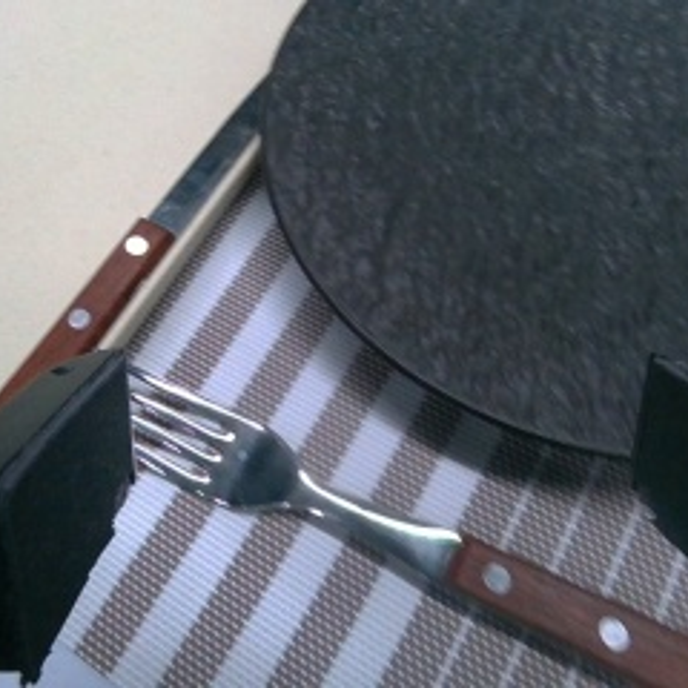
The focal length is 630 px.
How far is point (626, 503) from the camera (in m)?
0.159
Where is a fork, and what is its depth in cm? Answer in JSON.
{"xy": [204, 448], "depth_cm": 17.0}
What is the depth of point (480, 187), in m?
0.183
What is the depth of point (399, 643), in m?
0.149
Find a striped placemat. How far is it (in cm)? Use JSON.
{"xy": [227, 600], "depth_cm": 15.6}
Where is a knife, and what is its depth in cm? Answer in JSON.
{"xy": [133, 279], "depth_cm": 18.0}
